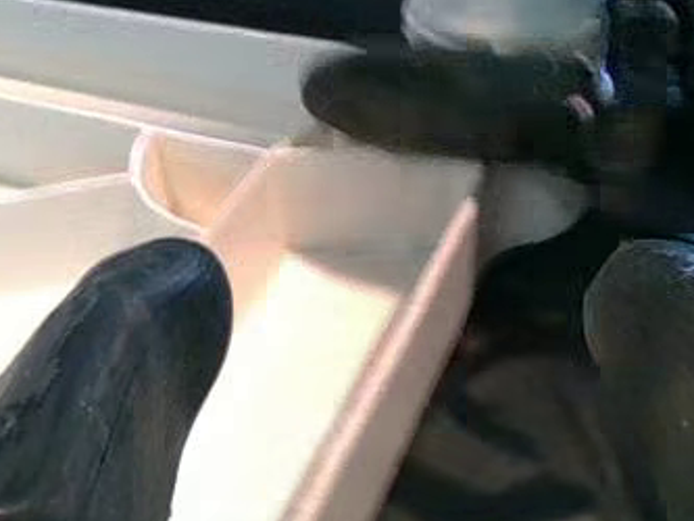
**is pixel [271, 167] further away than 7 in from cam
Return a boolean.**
true

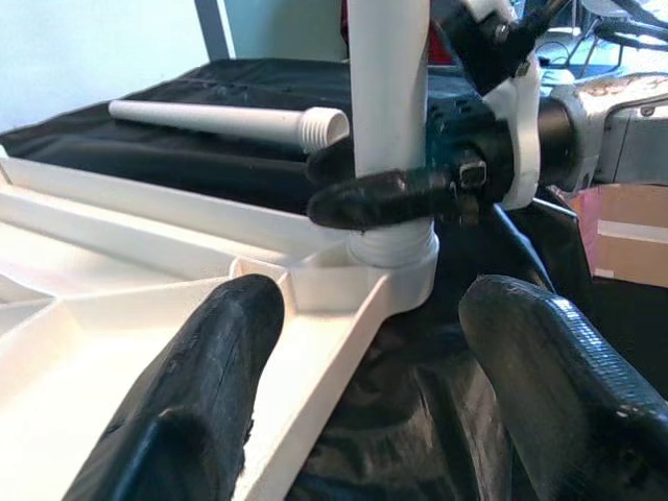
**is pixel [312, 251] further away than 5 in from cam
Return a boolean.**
true

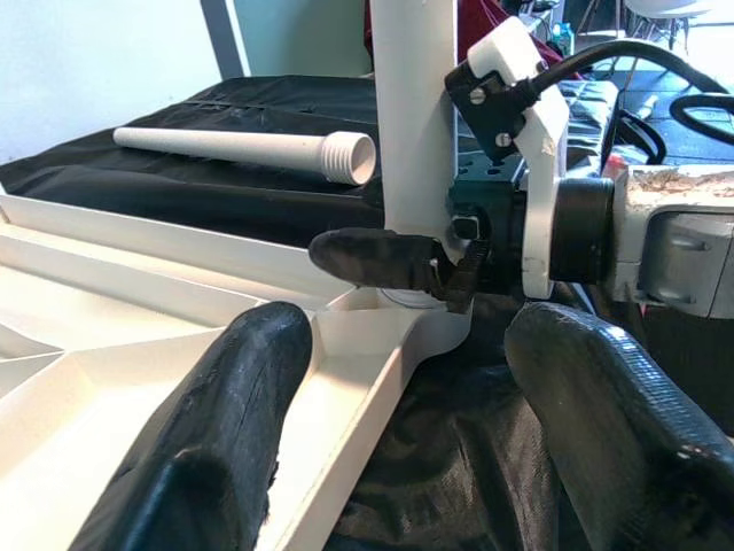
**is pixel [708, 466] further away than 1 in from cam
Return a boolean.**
true

